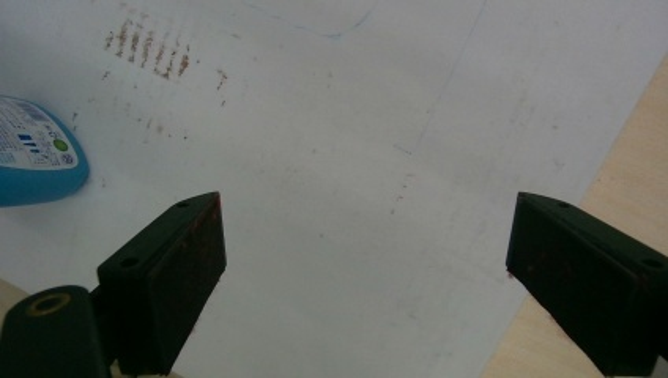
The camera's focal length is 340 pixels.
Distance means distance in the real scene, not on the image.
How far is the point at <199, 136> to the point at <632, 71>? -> ~29.8 cm
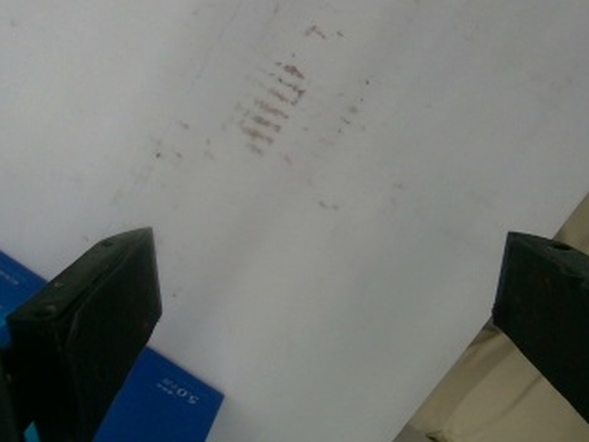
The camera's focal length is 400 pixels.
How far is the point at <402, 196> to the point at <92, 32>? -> ~26.5 cm
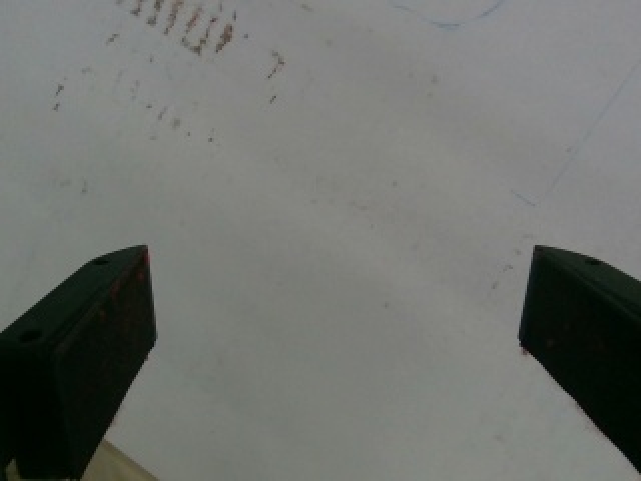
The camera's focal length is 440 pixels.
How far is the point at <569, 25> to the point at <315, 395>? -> ~22.2 cm
